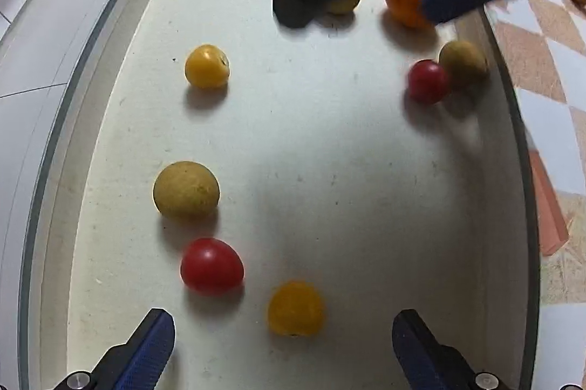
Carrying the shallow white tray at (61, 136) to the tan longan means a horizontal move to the right in the frame.
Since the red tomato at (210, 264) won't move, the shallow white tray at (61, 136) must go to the right in the image to meet it.
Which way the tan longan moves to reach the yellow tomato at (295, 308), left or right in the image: right.
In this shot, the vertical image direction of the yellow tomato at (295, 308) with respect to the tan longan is down.
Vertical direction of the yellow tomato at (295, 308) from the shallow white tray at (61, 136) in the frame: down
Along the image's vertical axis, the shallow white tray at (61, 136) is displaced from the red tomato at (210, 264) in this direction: up.
